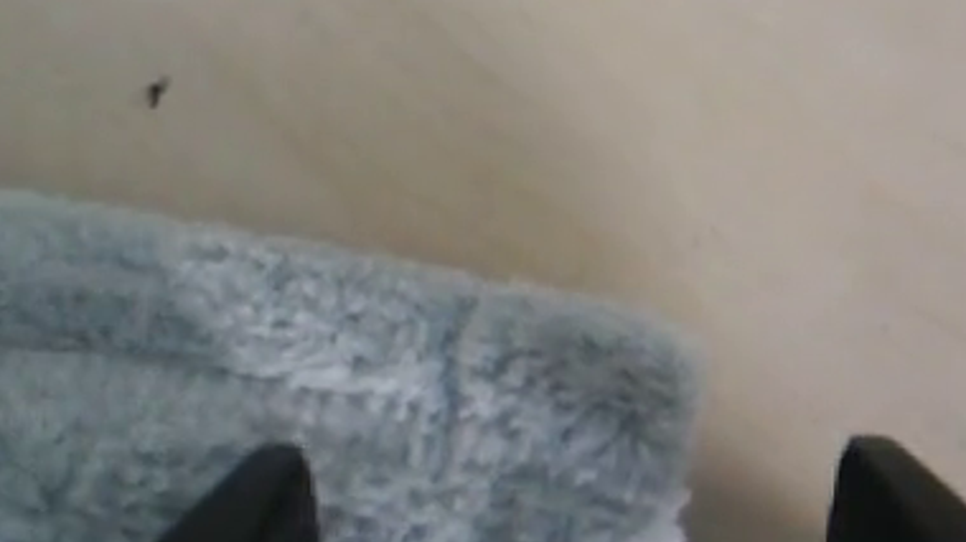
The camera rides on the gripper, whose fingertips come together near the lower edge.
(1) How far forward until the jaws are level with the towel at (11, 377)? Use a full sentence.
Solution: The along-axis distance from the fingertips to the towel at (11, 377) works out to 0.8 centimetres.
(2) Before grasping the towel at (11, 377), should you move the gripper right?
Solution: No.
